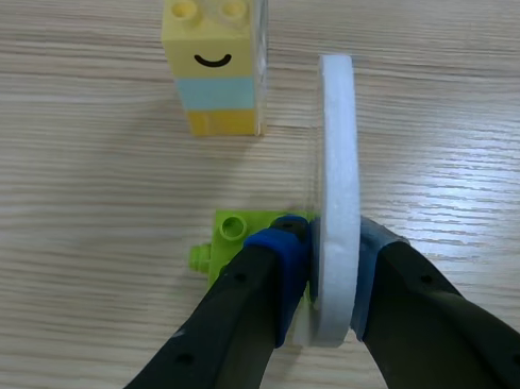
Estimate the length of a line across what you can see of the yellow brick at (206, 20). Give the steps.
Actual size ≈ 2.9 cm
Opposite edges: (162, 22), (248, 20)
Size in pixels = √((248 - 162)² + (22 - 20)²) = 86 px
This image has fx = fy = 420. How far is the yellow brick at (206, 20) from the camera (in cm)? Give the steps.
Distance from the camera = focal length × actual size / size in pixels = 420 × 2.9 / 86 = 14.2 cm
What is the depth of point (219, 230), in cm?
17.6
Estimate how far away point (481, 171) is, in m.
0.185
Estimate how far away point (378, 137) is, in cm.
19.2
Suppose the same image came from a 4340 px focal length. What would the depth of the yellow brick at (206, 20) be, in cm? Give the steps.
Distance from the camera = focal length × actual size / size in pixels = 4340 × 2.9 / 86 = 146.3 cm
